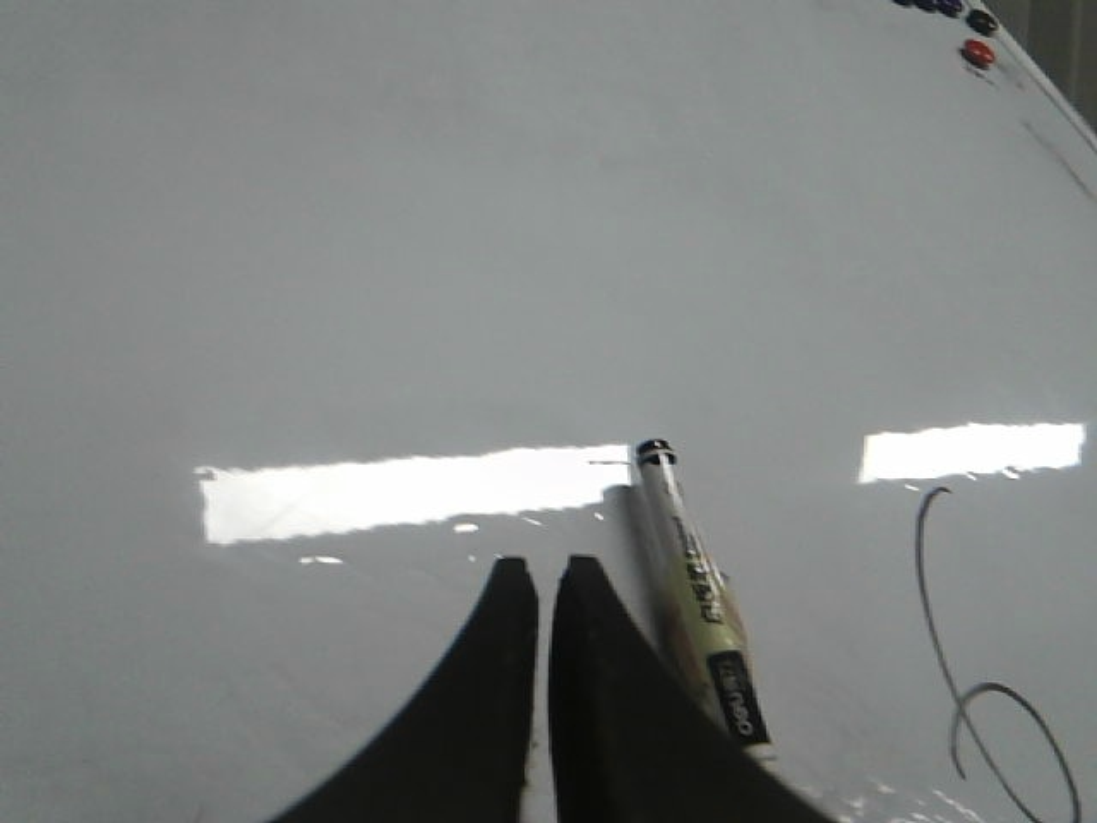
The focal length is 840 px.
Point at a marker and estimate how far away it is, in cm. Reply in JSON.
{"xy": [703, 626], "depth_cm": 28.2}
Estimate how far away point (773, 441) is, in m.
0.379
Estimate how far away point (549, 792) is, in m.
0.259
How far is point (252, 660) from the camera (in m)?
0.250
